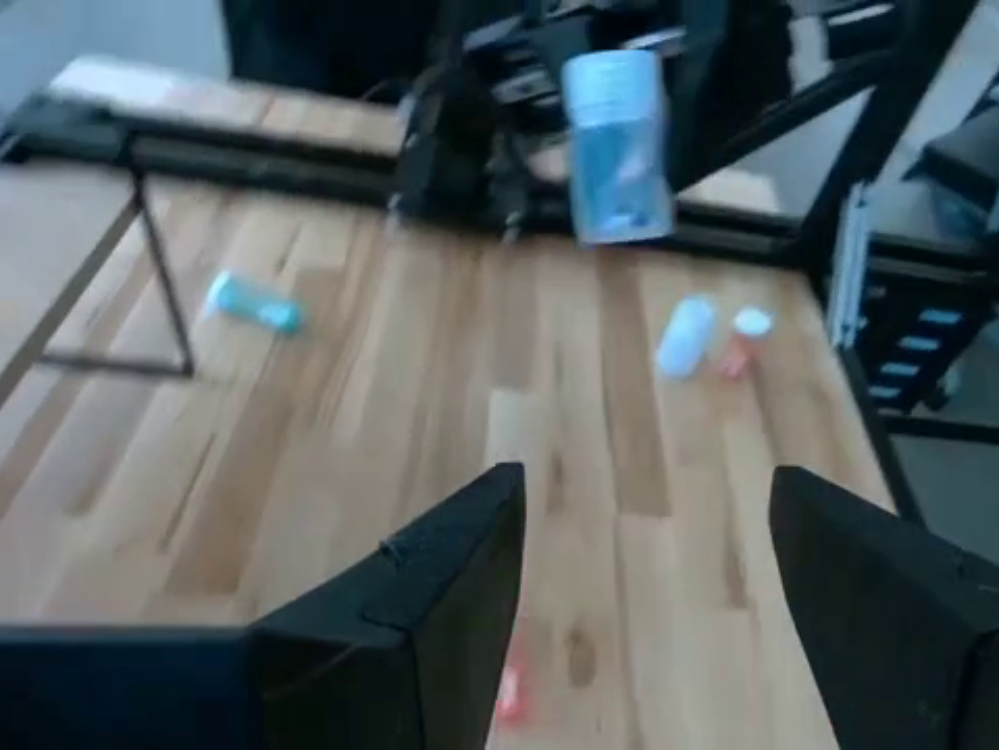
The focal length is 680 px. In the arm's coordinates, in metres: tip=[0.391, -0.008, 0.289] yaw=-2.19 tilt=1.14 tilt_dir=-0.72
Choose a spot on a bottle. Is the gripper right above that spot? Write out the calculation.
Bottle: pixel (617, 146)
Where the gripper would land: below the picture
Gap right in the picture ≈ -0.003 m
Gap up in the picture ≈ 0.138 m
Picture right, in the arm's axes = (cos(yaw), sin(yaw)) = (cos(-2.19), sin(-2.19)) = (-0.580, -0.814)
Picture up, in the arm's axes = (-sin(yaw), cos(yaw)) = (0.814, -0.580)
Move = gap right × picture right + gap up × picture up = -0.003 × (-0.580, -0.814) + 0.138 × (0.814, -0.580) = (0.114, -0.078) m
Target = tip + move = (0.391, -0.008) + (0.114, -0.078) = (0.505, -0.086) m
Length of the move = √(0.114² + (-0.078)²) = 0.138 m
Lined up (within 0.02 m)? 0.138 ≥ 0.02, so no
